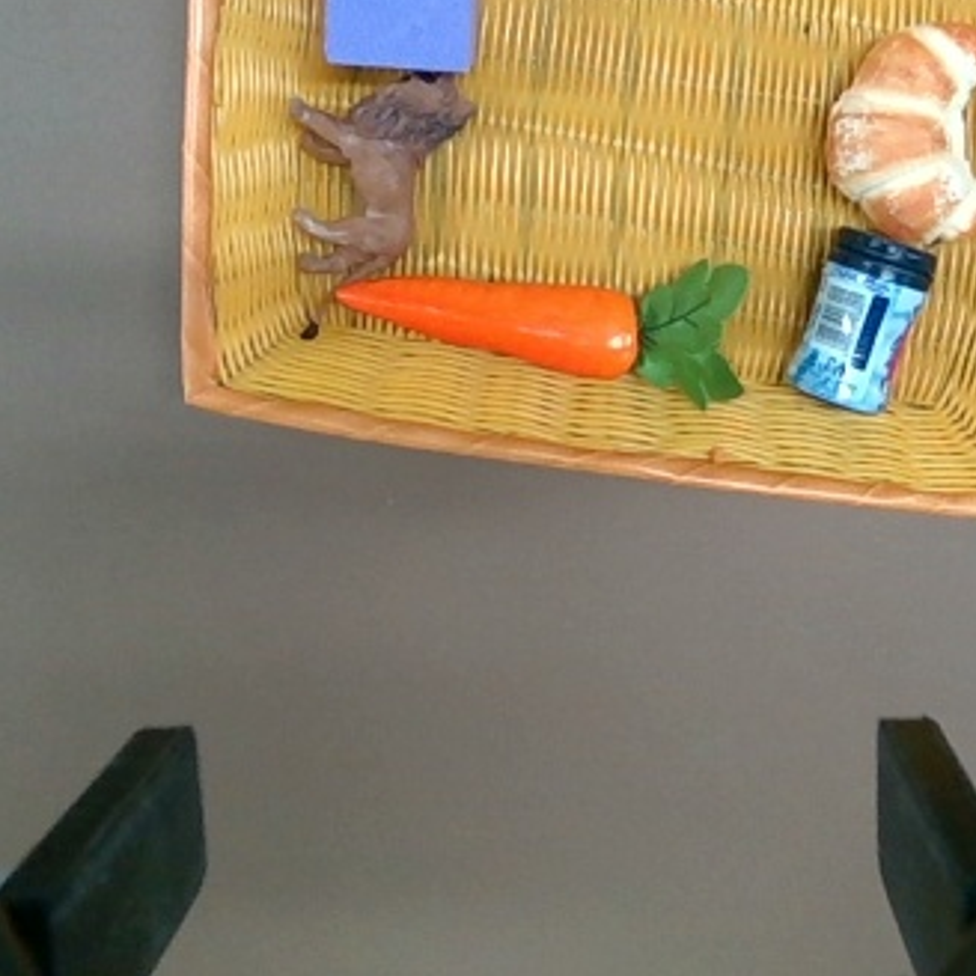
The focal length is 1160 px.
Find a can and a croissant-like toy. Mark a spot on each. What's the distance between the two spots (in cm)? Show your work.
Can: pixel (873, 287), depth: about 51.1 cm
Croissant-like toy: pixel (894, 150), depth: about 50.0 cm
Difference across the image: about 5.9 cm
Depth difference = 51.1 - 50.0 = 1.1 cm
Total distance = sqrt(difference across the image^2 + depth difference^2) = sqrt(5.9^2 + 1.1^2) = 6.0 cm
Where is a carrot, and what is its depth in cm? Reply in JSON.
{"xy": [596, 331], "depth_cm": 53.0}
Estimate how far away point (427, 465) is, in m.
0.568
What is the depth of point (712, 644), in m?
0.583
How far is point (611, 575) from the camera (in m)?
0.577
